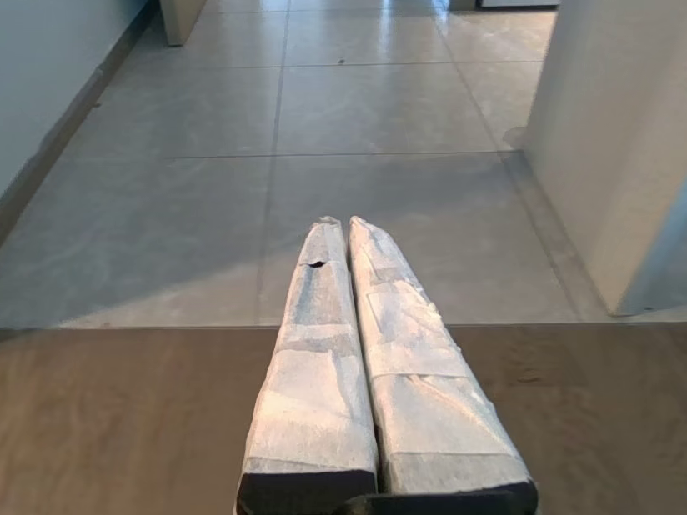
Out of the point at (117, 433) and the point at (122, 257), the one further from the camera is the point at (122, 257).
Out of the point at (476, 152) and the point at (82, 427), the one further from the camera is the point at (476, 152).
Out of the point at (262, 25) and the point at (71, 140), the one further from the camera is the point at (262, 25).
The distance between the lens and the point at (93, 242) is 1177 mm.
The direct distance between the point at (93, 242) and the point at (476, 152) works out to 1005 mm.
